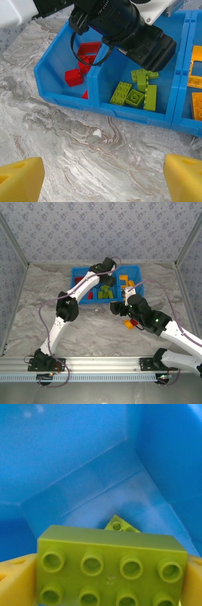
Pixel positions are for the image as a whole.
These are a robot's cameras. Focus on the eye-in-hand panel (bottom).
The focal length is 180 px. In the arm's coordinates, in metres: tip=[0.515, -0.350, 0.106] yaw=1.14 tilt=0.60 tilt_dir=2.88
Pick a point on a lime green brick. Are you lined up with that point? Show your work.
Lime green brick: at (111, 565)
Going straight down, the gripper lands at: (109, 563)
Error right in the picture: about 0.003 m
Error up in the picture: about 0.003 m
Picture right, in the arm's axes = (cos(yaw), sin(yaw)) = (cos(1.14), sin(1.14)) = (0.418, 0.909)
Picture up, in the arm's axes = (-sin(yaw), cos(yaw)) = (-0.909, 0.418)
Move = error right * picture right + error up * picture up = 0.003 * (0.418, 0.909) + 0.003 * (-0.909, 0.418) = (-0.001, 0.004) m
Target = tip + move = (0.515, -0.350) + (-0.001, 0.004) = (0.514, -0.346) m
Distance to move = sqrt((-0.001)^2 + 0.004^2) = 0.004 m
Lined up (within 0.02 m)? 0.004 < 0.02, so yes
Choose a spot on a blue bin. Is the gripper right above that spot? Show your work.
Blue bin: at (49, 453)
Going straight down, the gripper lands at: (109, 563)
Error right in the picture: about -0.042 m
Error up in the picture: about 0.068 m
Picture right, in the arm's axes = (cos(yaw), sin(yaw)) = (cos(1.14), sin(1.14)) = (0.418, 0.909)
Picture up, in the arm's axes = (-sin(yaw), cos(yaw)) = (-0.909, 0.418)
Move = error right * picture right + error up * picture up = -0.042 * (0.418, 0.909) + 0.068 * (-0.909, 0.418) = (-0.079, -0.010) m
Target = tip + move = (0.515, -0.350) + (-0.079, -0.010) = (0.436, -0.360) m
Distance to move = sqrt((-0.079)^2 + (-0.010)^2) = 0.080 m
Lined up (within 0.02 m)? 0.080 >= 0.02, so no
